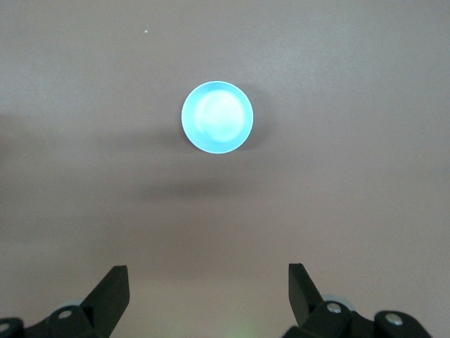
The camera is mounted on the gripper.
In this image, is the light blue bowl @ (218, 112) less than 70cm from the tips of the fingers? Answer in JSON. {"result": true}
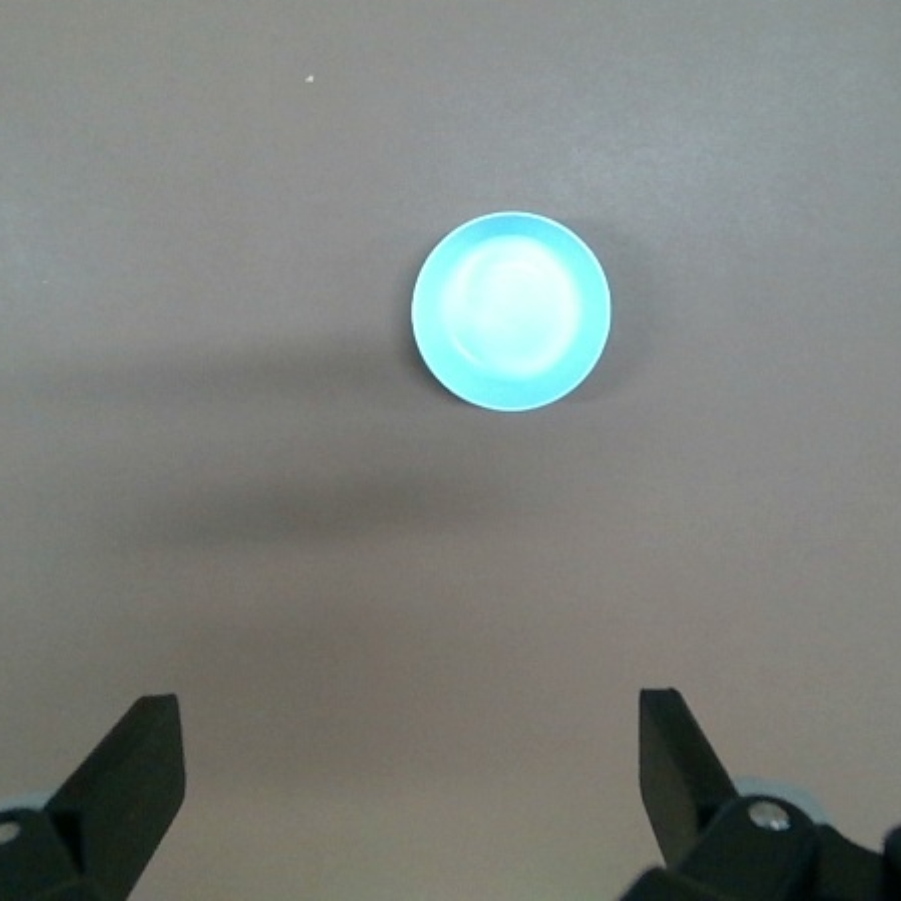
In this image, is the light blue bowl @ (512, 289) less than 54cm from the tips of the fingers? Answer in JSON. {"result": true}
